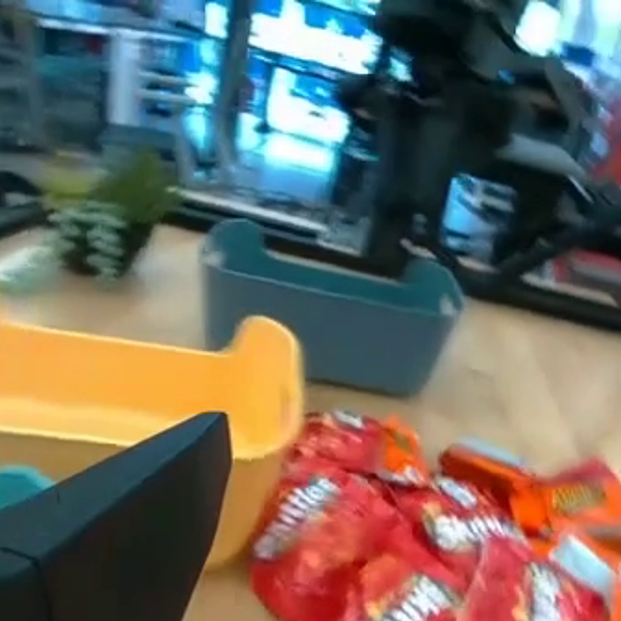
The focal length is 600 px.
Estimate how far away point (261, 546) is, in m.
0.287
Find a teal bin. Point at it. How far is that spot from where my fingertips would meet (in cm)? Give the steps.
Where the fingertips would meet: at (443, 444), depth ≈ 11.0 cm
Teal bin: at (372, 324), depth ≈ 43.5 cm
Forward = object depth − fingertip depth = 43.5 − 11.0 = 32.5 cm
Right of the fingertips ≈ -2.1 cm
Down from the fingertips ≈ -3.0 cm
Straight-line distance = √(forward² + right² + down²) = √(32.5² + (-2.1)² + (-3.0)²) = 32.7 cm
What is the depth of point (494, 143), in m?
0.402
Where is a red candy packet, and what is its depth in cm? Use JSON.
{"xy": [328, 523], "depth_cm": 30.1}
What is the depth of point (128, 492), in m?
0.075
